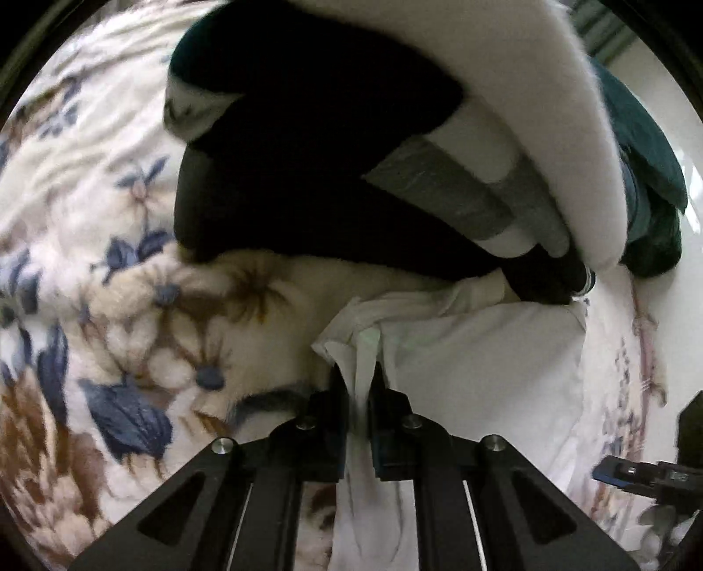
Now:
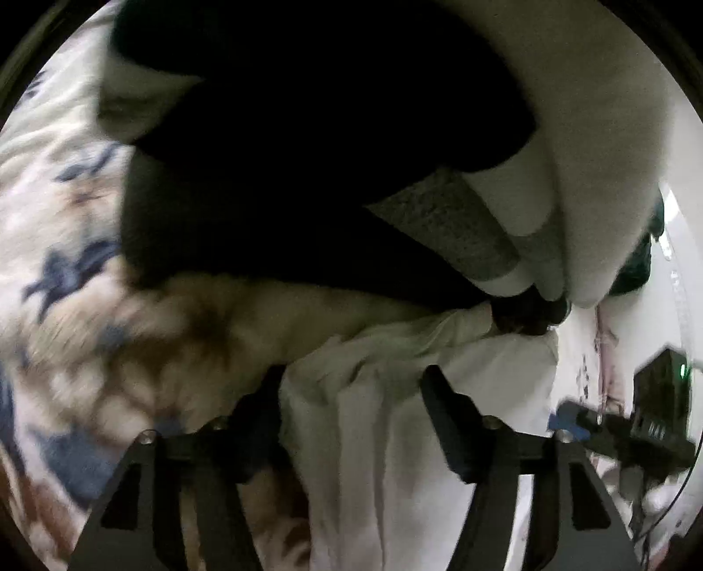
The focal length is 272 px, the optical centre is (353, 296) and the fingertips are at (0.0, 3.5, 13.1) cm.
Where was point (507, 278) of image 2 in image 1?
[507, 235]
